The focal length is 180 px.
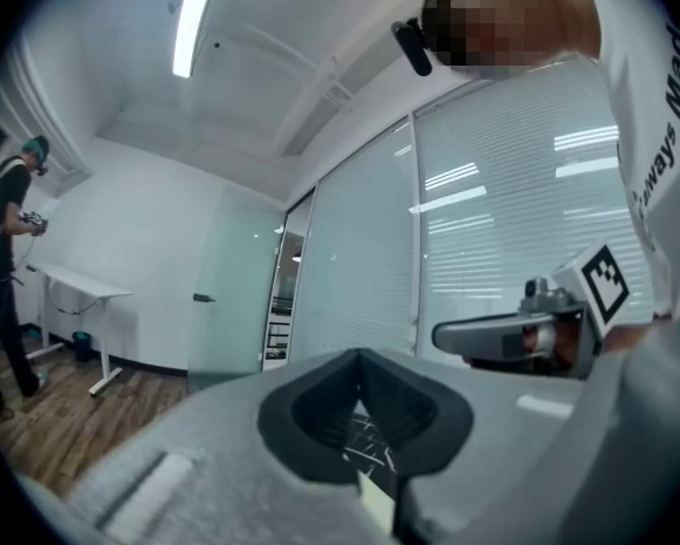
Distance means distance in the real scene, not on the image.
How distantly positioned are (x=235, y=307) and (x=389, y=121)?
223.5 centimetres

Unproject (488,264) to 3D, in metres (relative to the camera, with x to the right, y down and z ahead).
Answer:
(0.476, -0.022, 0.461)

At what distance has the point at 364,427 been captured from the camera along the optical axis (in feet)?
1.768

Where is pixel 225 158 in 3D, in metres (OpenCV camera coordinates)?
(-1.528, -1.465, 1.850)

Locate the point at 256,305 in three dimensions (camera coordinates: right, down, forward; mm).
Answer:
(-981, 392, 1987)

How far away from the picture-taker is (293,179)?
2429 millimetres

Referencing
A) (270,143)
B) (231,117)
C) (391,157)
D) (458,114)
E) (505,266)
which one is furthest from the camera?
(270,143)

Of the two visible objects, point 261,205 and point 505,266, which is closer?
point 505,266

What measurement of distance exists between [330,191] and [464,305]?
4.221 ft

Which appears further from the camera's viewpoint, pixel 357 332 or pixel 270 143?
pixel 270 143

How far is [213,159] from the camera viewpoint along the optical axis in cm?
175.5

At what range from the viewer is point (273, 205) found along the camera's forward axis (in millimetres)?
2174

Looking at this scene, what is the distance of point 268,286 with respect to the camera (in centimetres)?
210.3

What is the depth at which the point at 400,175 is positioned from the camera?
814 millimetres

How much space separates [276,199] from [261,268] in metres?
1.009

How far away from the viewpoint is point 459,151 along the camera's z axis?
22.60 inches

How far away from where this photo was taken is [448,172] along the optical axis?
0.608m

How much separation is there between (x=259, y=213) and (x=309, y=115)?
1.407 metres

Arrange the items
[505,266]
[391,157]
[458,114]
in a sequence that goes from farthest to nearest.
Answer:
[391,157], [458,114], [505,266]

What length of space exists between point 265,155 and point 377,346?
2812 millimetres

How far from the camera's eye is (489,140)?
0.466 m

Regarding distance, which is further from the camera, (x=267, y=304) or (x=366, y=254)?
(x=267, y=304)

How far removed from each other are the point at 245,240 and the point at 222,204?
1.627 feet
